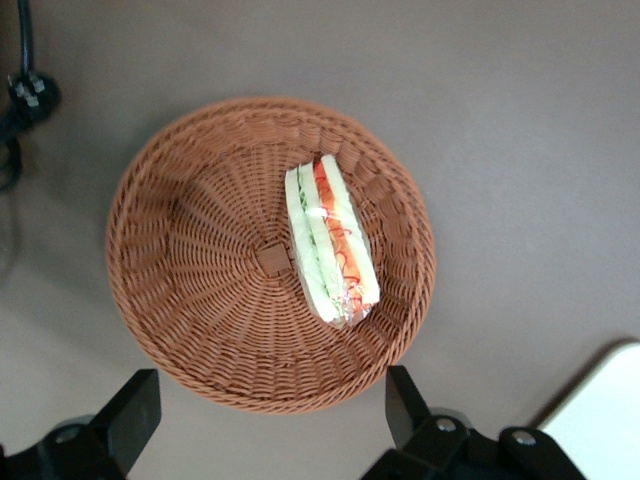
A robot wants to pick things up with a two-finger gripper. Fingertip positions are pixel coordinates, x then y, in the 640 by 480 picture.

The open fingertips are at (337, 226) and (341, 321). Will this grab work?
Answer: No

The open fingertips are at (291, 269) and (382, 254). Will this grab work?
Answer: Yes

